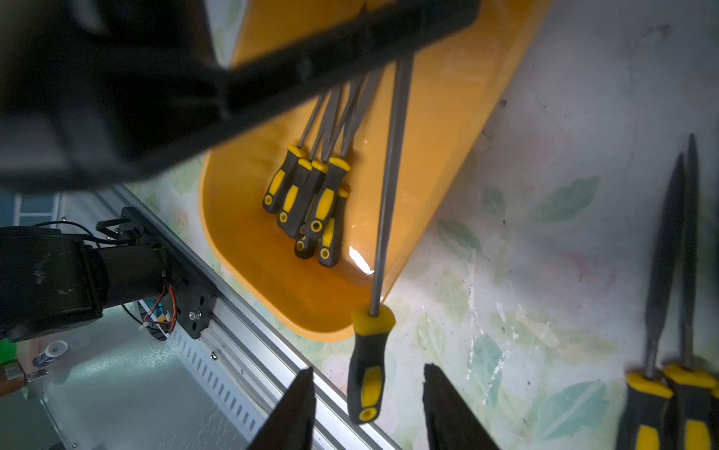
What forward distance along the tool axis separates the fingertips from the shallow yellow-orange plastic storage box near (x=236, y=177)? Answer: It's 13.5cm.
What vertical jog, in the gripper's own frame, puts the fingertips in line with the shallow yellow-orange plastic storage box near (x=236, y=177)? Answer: Go 3.3cm up.
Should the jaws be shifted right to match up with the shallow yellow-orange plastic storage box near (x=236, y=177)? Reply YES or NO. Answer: NO.
